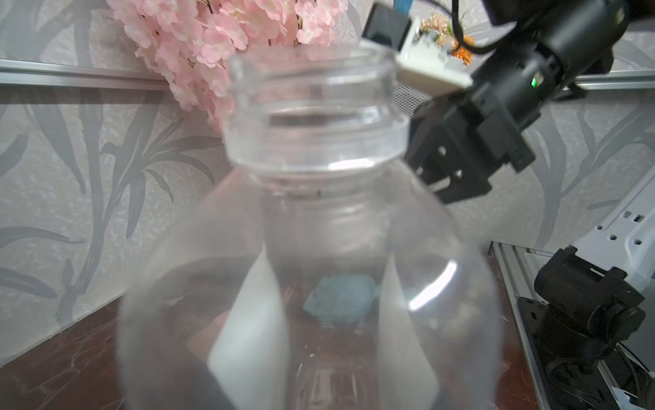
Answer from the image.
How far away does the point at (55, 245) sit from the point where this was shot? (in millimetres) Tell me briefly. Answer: Seen from the camera, the point at (55, 245) lies at a depth of 408mm.
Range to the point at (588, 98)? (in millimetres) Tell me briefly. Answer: Looking through the camera, the point at (588, 98) is about 469mm away.
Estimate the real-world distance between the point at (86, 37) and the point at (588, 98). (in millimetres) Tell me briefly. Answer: The distance of the point at (86, 37) from the point at (588, 98) is about 972mm.
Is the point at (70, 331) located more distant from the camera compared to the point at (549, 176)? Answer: no
